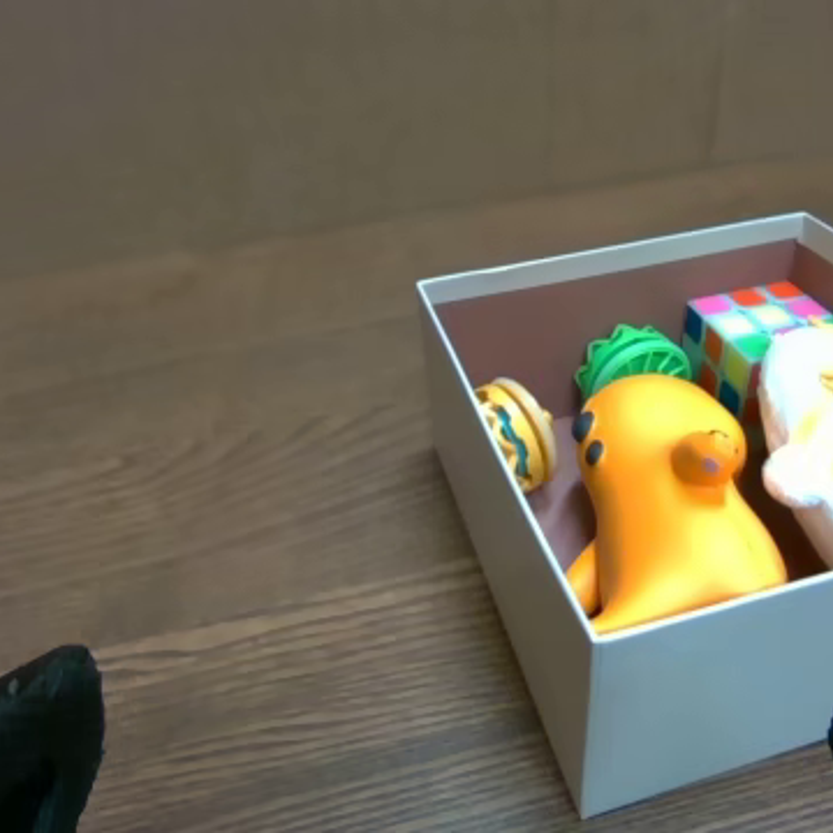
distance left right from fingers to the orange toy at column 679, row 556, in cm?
6.5cm right.
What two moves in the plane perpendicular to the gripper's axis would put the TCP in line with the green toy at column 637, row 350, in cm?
7.5cm right / 5.0cm down.
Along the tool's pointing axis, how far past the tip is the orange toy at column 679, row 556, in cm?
12.0cm.
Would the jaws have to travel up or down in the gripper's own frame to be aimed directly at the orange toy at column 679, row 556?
Down.
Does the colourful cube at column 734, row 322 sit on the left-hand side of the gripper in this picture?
No.
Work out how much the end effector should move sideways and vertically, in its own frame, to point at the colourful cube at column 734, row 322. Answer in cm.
12.0cm right / 3.9cm down.
